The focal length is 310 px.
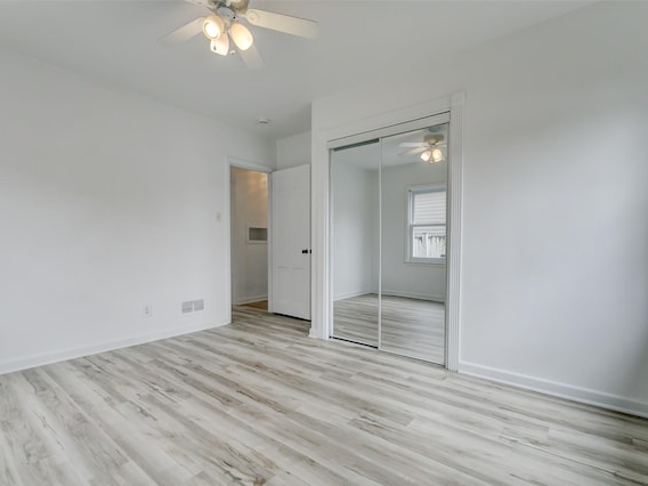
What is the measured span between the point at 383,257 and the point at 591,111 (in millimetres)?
2004

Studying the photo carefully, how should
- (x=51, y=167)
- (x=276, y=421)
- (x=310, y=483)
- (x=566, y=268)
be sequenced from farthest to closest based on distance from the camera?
(x=51, y=167) → (x=566, y=268) → (x=276, y=421) → (x=310, y=483)

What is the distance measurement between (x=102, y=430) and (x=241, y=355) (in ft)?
4.56

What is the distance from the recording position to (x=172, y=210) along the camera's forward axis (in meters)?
3.79

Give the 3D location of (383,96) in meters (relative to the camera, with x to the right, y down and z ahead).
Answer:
(0.60, -1.50, 3.23)

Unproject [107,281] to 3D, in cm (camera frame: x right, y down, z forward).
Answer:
(-229, 40, 321)

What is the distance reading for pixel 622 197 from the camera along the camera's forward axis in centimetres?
217

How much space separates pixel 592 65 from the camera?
7.39ft

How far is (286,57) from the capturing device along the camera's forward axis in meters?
2.78

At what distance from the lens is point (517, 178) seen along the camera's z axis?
2530 mm

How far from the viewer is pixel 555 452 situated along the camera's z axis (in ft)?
5.73

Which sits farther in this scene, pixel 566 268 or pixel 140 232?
pixel 140 232

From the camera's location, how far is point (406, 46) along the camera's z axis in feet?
8.76

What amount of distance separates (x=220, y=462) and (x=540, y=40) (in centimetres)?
351

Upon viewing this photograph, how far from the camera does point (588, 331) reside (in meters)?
2.28

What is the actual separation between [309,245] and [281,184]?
1094mm

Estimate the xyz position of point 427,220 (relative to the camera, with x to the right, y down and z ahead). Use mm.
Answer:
(1024, -222, 3179)

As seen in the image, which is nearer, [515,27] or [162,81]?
[515,27]

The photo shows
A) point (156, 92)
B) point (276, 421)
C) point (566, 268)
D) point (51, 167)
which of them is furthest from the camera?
point (156, 92)

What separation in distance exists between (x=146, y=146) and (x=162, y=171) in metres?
0.32

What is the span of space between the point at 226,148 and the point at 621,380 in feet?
15.1

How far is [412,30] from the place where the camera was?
2467mm

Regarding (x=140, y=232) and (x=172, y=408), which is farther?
(x=140, y=232)
